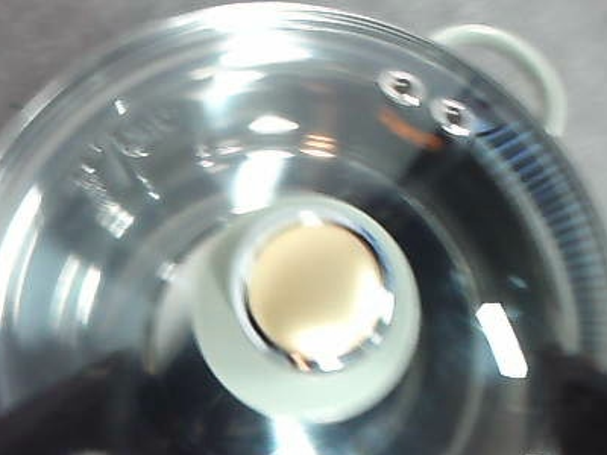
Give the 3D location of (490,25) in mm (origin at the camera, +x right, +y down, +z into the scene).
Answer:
(121, -131, 443)

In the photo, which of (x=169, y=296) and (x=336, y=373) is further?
(x=169, y=296)

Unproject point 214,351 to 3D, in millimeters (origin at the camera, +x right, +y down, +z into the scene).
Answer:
(-26, 37, 208)

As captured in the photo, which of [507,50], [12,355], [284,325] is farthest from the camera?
[507,50]

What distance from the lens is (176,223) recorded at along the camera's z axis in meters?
0.319

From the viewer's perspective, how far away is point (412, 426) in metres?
0.319

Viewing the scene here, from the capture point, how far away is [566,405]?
11.8cm

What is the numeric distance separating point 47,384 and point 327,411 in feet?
0.385

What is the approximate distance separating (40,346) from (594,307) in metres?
0.214

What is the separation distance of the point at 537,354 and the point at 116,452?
210 millimetres

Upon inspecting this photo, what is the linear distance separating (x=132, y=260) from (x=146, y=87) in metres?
0.079

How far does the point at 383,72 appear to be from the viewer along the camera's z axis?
28.6cm

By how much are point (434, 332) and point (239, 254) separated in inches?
6.03

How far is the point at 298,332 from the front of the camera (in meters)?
0.191

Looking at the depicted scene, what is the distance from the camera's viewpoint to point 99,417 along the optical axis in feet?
0.381

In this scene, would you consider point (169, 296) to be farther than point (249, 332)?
Yes

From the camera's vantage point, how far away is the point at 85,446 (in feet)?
0.366

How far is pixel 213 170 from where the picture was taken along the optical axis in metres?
0.315

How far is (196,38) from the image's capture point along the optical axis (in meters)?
0.271

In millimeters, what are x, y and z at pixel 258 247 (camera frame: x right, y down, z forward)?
(-13, 6, 197)

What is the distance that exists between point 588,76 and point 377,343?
0.316 meters

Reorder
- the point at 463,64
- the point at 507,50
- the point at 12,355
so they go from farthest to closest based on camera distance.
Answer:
the point at 507,50, the point at 463,64, the point at 12,355

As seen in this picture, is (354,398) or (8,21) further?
(8,21)
